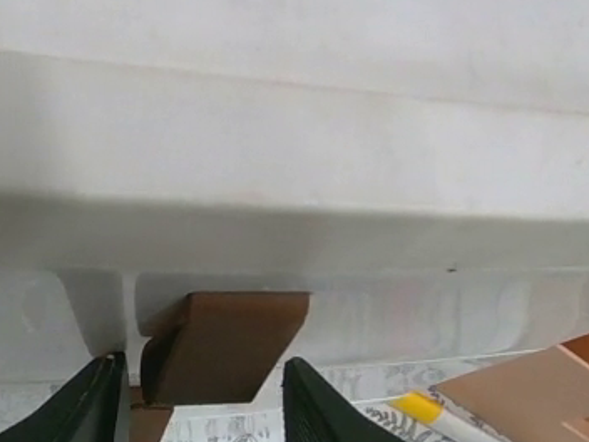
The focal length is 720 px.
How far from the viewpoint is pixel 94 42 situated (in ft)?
0.332

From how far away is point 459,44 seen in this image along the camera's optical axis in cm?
12.3

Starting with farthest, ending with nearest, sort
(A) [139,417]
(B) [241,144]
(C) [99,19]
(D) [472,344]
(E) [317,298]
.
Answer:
1. (D) [472,344]
2. (A) [139,417]
3. (E) [317,298]
4. (C) [99,19]
5. (B) [241,144]

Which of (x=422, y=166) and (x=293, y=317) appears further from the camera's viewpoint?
(x=293, y=317)

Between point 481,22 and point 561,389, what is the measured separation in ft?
0.799

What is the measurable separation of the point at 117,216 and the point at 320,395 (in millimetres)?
52

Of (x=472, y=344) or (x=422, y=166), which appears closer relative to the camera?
(x=422, y=166)

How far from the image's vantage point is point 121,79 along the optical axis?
0.077 meters

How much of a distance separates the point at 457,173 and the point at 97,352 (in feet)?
0.255

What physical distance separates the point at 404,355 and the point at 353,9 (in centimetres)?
9.5

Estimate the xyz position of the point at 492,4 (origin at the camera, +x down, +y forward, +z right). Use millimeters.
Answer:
(-36, 128, 33)

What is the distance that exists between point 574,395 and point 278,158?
11.22 inches

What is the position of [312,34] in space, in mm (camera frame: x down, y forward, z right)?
(-28, 113, 2)

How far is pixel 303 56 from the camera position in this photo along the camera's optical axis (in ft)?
0.367

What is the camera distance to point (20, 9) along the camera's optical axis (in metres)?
0.098

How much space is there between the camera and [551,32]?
0.430ft

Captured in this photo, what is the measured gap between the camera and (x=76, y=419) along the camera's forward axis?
0.099m

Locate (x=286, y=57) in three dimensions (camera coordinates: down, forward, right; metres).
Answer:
(-0.024, 0.111, -0.002)

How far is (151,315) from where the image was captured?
0.388 feet

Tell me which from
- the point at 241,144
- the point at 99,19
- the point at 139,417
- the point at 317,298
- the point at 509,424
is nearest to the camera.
the point at 241,144

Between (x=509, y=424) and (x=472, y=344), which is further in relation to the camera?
(x=509, y=424)

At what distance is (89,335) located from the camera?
12.4cm
